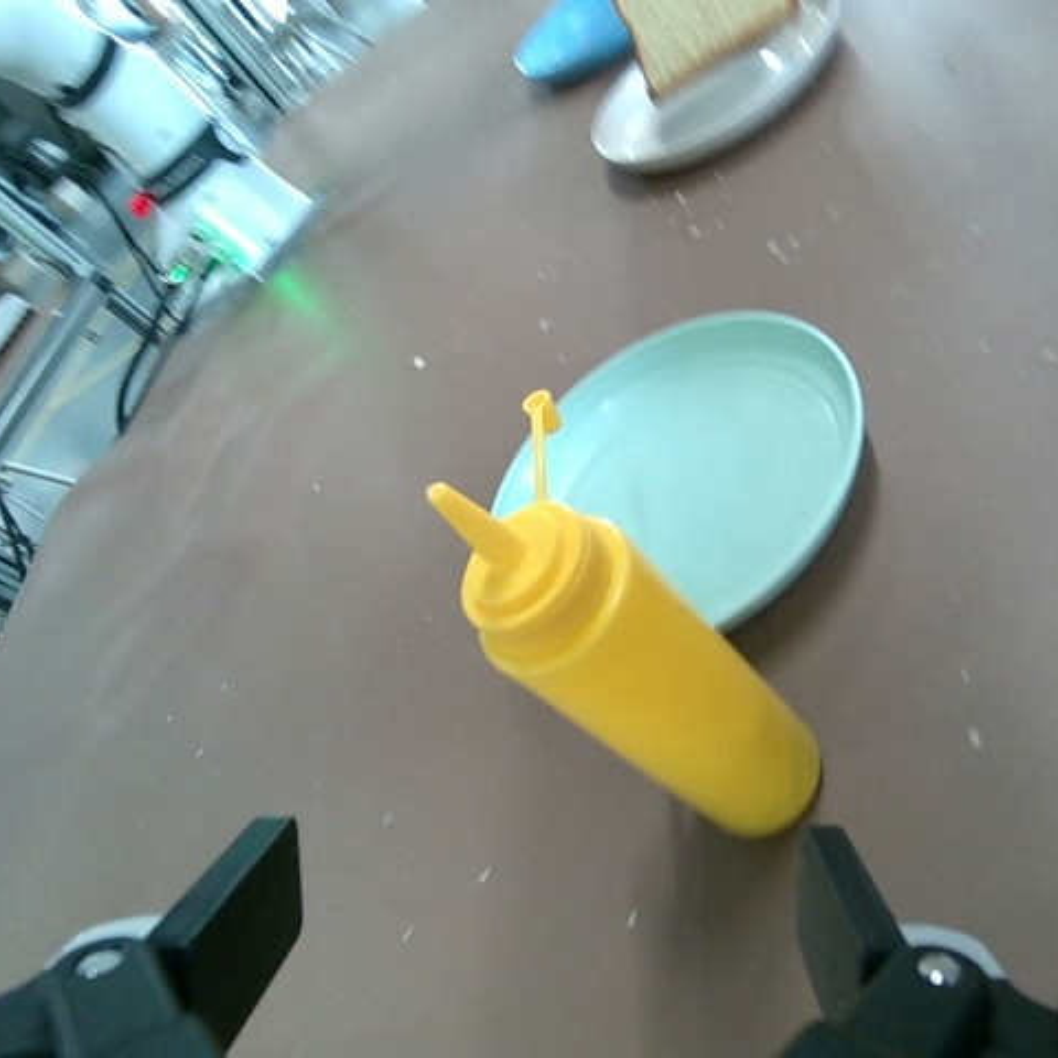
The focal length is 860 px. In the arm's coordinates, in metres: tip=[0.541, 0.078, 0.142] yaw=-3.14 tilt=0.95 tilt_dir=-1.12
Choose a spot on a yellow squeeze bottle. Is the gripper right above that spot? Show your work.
Yellow squeeze bottle: at (571, 611)
Going straight down, the gripper lands at: (830, 989)
Error right in the image ≈ 0.001 m
Error up in the image ≈ 0.055 m
Image right, in the arm's axes = (cos(yaw), sin(yaw)) = (cos(-3.14), sin(-3.14)) = (-1.000, -0.002)
Image up, in the arm's axes = (-sin(yaw), cos(yaw)) = (0.002, -1.000)
Move = error right × image right + error up × image up = 0.001 × (-1.000, -0.002) + 0.055 × (0.002, -1.000) = (-0.001, -0.055) m
New position = tip + move = (0.541, 0.078) + (-0.001, -0.055) = (0.540, 0.023) m
Length of the move = √((-0.001)² + (-0.055)²) = 0.055 m
Lined up (within 0.02 m)? 0.055 ≥ 0.02, so no
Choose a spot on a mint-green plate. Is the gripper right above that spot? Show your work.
Mint-green plate: at (713, 439)
Going straight down, the gripper lands at: (830, 989)
Error right in the image ≈ -0.013 m
Error up in the image ≈ 0.247 m
Image right, in the arm's axes = (cos(yaw), sin(yaw)) = (cos(-3.14), sin(-3.14)) = (-1.000, -0.002)
Image up, in the arm's axes = (-sin(yaw), cos(yaw)) = (0.002, -1.000)
Move = error right × image right + error up × image up = -0.013 × (-1.000, -0.002) + 0.247 × (0.002, -1.000) = (0.013, -0.247) m
New position = tip + move = (0.541, 0.078) + (0.013, -0.247) = (0.554, -0.169) m
Length of the move = √(0.013² + (-0.247)²) = 0.247 m
Lined up (within 0.02 m)? 0.247 ≥ 0.02, so no
